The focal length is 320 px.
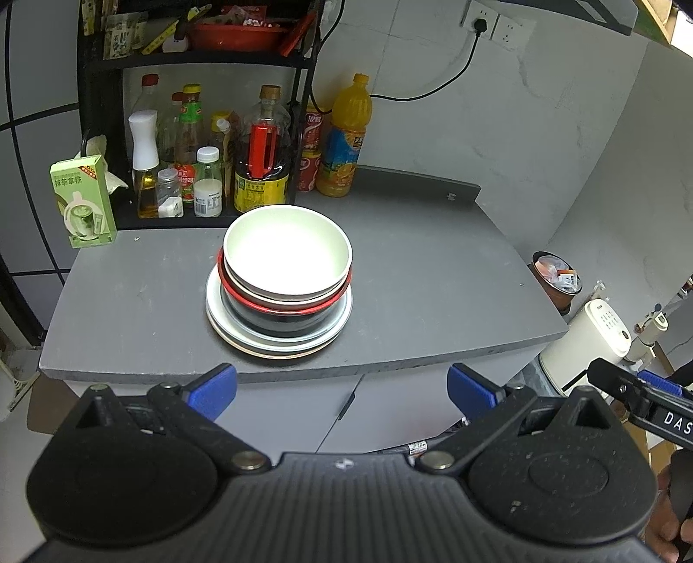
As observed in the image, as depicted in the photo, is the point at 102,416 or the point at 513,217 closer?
the point at 102,416

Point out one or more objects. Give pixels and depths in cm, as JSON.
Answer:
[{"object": "white bowl", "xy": [288, 251], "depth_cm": 39.2}, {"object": "grey countertop", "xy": [433, 277], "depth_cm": 59.0}, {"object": "black shelf rack", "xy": [104, 130], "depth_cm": 47.2}, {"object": "green carton", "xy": [85, 204], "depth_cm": 39.0}, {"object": "orange juice bottle", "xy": [344, 139], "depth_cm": 60.2}]

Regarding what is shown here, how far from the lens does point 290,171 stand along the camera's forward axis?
1.765 ft

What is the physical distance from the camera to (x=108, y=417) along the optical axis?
70 mm

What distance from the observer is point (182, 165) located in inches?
19.46

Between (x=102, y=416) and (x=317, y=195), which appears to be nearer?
(x=102, y=416)

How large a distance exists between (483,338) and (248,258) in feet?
1.304

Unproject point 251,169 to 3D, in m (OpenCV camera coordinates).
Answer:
(-0.151, -0.201, 0.497)

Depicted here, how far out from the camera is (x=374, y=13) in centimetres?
47.1

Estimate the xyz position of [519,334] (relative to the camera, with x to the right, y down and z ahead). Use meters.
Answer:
(0.334, 0.083, 0.542)

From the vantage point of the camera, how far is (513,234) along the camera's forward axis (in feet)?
3.539

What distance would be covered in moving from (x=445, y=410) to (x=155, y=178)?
2.612 feet

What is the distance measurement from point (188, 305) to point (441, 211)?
0.636 meters

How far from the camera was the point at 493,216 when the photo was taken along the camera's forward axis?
0.986 metres

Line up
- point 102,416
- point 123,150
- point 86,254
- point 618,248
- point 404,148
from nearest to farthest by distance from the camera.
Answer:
point 102,416 < point 86,254 < point 123,150 < point 404,148 < point 618,248

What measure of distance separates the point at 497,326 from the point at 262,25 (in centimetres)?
64.5

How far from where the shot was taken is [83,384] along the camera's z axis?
333 mm

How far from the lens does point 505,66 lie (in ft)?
1.934
